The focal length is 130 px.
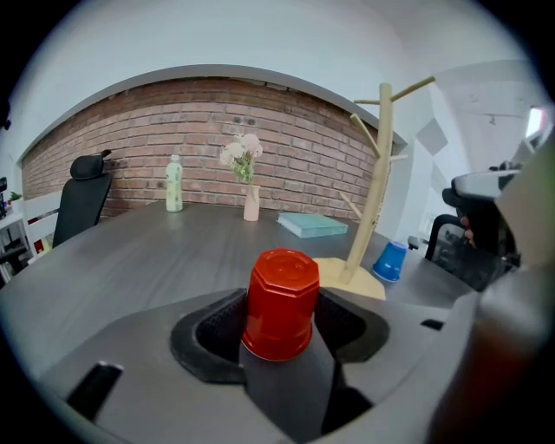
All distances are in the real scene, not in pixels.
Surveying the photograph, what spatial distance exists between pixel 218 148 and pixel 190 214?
14.28 inches

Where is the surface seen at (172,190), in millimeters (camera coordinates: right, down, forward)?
(-409, -121, 414)

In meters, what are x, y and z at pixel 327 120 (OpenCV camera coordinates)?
(0.283, -0.589, 0.623)

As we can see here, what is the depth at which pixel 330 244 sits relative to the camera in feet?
1.269

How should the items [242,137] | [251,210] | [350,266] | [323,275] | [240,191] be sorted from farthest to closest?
[240,191], [251,210], [242,137], [323,275], [350,266]

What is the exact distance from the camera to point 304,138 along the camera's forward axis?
635 millimetres

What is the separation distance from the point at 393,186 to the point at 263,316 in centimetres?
119.4

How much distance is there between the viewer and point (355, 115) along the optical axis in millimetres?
108

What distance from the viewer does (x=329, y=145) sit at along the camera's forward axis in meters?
0.674

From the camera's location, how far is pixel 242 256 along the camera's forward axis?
259 millimetres

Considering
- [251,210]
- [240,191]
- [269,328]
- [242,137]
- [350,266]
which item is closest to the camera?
[269,328]

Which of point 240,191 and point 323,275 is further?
point 240,191

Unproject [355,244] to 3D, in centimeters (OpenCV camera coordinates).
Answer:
(11.8, 3.4, 18.3)

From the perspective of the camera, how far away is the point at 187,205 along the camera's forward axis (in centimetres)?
54.4

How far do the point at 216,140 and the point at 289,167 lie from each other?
0.400 m

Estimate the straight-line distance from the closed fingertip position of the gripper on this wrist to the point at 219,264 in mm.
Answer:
162

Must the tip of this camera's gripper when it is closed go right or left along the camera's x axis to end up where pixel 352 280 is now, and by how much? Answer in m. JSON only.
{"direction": "right", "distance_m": 0.127}

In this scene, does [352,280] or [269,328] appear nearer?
[269,328]

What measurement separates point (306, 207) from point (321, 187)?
150 millimetres

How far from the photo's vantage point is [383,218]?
878 millimetres

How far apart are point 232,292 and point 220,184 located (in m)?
0.653

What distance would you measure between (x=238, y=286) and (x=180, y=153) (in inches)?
28.16

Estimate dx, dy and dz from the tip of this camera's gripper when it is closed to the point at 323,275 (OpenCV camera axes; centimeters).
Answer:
(7.2, 4.3, 10.8)

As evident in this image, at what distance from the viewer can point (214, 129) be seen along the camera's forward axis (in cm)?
53.2

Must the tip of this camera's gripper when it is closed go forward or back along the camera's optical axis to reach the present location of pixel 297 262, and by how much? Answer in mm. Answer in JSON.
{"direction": "back", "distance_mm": 19}

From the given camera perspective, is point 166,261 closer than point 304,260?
No

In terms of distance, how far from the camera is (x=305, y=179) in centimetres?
70.9
